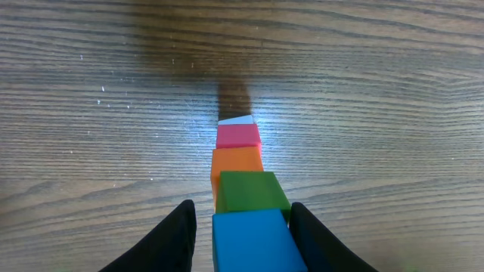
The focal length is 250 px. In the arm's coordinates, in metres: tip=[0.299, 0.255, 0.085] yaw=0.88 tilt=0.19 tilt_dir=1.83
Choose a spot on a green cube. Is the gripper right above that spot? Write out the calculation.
Green cube: at (251, 191)
Where the gripper would land: (240, 170)
Error right in the image ≈ 0.004 m
Error up in the image ≈ 0.008 m (measured parallel to the ground, though from here the point appears below the landing spot)
Image right, in the arm's axes = (cos(yaw), sin(yaw)) = (cos(0.88), sin(0.88)) = (0.637, 0.771)
Image up, in the arm's axes = (-sin(yaw), cos(yaw)) = (-0.771, 0.637)
Move = error right * image right + error up * image up = 0.004 * (0.637, 0.771) + 0.008 * (-0.771, 0.637) = (-0.004, 0.008) m
New position = tip + move = (0.299, 0.255) + (-0.004, 0.008) = (0.295, 0.263) m
Length of the move = sqrt((-0.004)^2 + 0.008^2) = 0.009 m
Lined up (within 0.02 m)? 0.009 < 0.02, so yes
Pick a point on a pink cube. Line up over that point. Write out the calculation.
Pink cube: at (237, 135)
Where the gripper would land: (240, 170)
Error right in the image ≈ -0.001 m
Error up in the image ≈ 0.006 m
Image right, in the arm's axes = (cos(yaw), sin(yaw)) = (cos(0.88), sin(0.88)) = (0.637, 0.771)
Image up, in the arm's axes = (-sin(yaw), cos(yaw)) = (-0.771, 0.637)
Move = error right * image right + error up * image up = -0.001 * (0.637, 0.771) + 0.006 * (-0.771, 0.637) = (-0.005, 0.003) m
New position = tip + move = (0.299, 0.255) + (-0.005, 0.003) = (0.294, 0.258) m
Length of the move = sqrt((-0.005)^2 + 0.003^2) = 0.006 m
Already lined up (within 0.02 m)? 0.006 < 0.02, so yes
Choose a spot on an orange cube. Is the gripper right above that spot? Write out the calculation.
Orange cube: at (236, 162)
Where the gripper would land: (240, 170)
Error right in the image ≈ -0.002 m
Error up in the image ≈ 0.004 m
Image right, in the arm's axes = (cos(yaw), sin(yaw)) = (cos(0.88), sin(0.88)) = (0.637, 0.771)
Image up, in the arm's axes = (-sin(yaw), cos(yaw)) = (-0.771, 0.637)
Move = error right * image right + error up * image up = -0.002 * (0.637, 0.771) + 0.004 * (-0.771, 0.637) = (-0.004, 0.001) m
New position = tip + move = (0.299, 0.255) + (-0.004, 0.001) = (0.295, 0.256) m
Length of the move = sqrt((-0.004)^2 + 0.001^2) = 0.004 m
Lined up (within 0.02 m)? 0.004 < 0.02, so yes
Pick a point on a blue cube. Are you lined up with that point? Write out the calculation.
Blue cube: at (253, 241)
Where the gripper would land: (240, 170)
Error right in the image ≈ 0.002 m
Error up in the image ≈ 0.007 m (measured parallel to the ground, though from here the point appears below the landing spot)
Image right, in the arm's axes = (cos(yaw), sin(yaw)) = (cos(0.88), sin(0.88)) = (0.637, 0.771)
Image up, in the arm's axes = (-sin(yaw), cos(yaw)) = (-0.771, 0.637)
Move = error right * image right + error up * image up = 0.002 * (0.637, 0.771) + 0.007 * (-0.771, 0.637) = (-0.004, 0.006) m
New position = tip + move = (0.299, 0.255) + (-0.004, 0.006) = (0.295, 0.261) m
Length of the move = sqrt((-0.004)^2 + 0.006^2) = 0.007 m
Lined up (within 0.02 m)? 0.007 < 0.02, so yes
